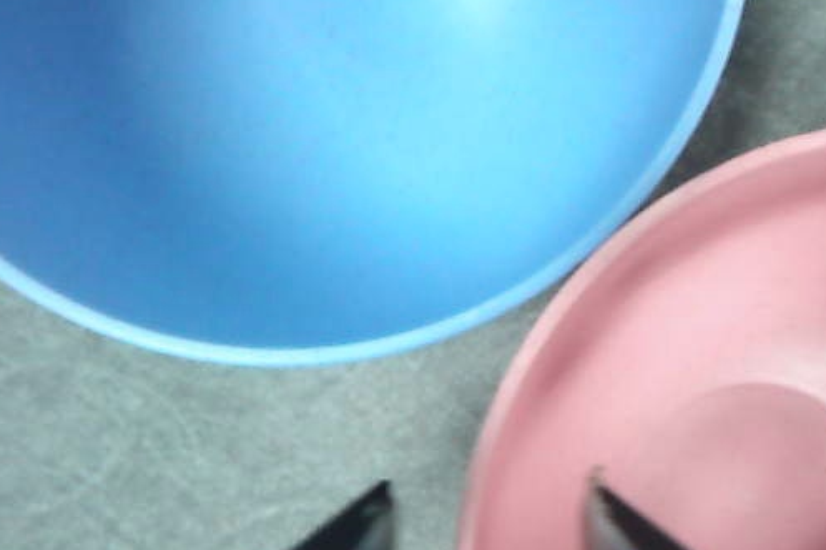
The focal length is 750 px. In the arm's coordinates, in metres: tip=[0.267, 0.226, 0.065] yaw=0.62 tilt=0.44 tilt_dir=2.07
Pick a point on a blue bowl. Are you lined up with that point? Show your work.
Blue bowl: pixel (258, 162)
Spot straight below the gripper: (491, 499)
Error right in the image ≈ -0.050 m
Error up in the image ≈ 0.070 m
Image right, in the arm's axes = (cos(yaw), sin(yaw)) = (cos(0.62), sin(0.62)) = (0.814, 0.581)
Image up, in the arm's axes = (-sin(yaw), cos(yaw)) = (-0.581, 0.814)
Move = error right * image right + error up * image up = -0.050 * (0.814, 0.581) + 0.070 * (-0.581, 0.814) = (-0.081, 0.028) m
Target = tip + move = (0.267, 0.226) + (-0.081, 0.028) = (0.186, 0.254) m
Length of the move = sqrt((-0.081)^2 + 0.028^2) = 0.086 m
Lined up (within 0.02 m)? 0.086 >= 0.02, so no
